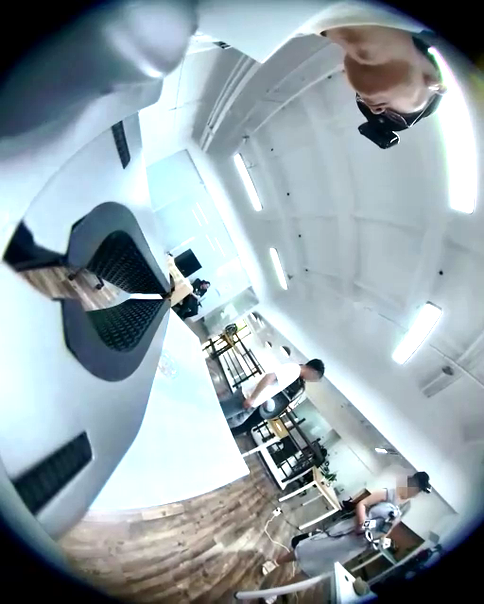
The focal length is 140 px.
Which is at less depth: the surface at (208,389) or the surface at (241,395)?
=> the surface at (208,389)
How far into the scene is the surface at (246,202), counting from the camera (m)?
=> approximately 3.42 meters
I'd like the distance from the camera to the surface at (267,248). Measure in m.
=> approximately 4.12 meters
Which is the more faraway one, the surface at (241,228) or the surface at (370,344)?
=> the surface at (241,228)
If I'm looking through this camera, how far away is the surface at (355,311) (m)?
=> approximately 2.68 meters
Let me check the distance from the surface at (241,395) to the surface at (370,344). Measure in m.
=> approximately 3.09 meters
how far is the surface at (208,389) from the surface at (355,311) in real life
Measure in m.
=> approximately 3.32 meters
